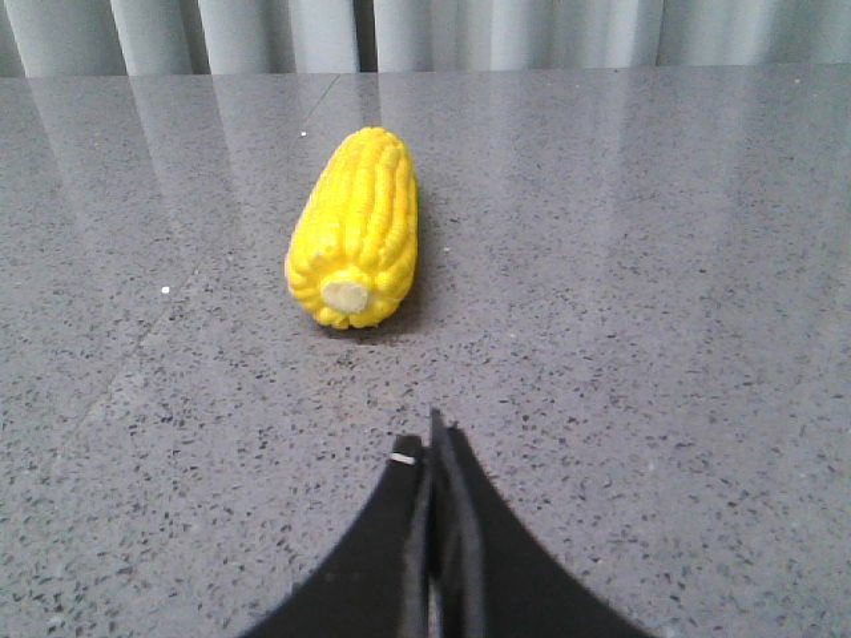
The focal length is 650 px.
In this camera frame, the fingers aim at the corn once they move up.
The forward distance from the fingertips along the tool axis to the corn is 0.139 m.
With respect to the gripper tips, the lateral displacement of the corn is 0.028 m left.
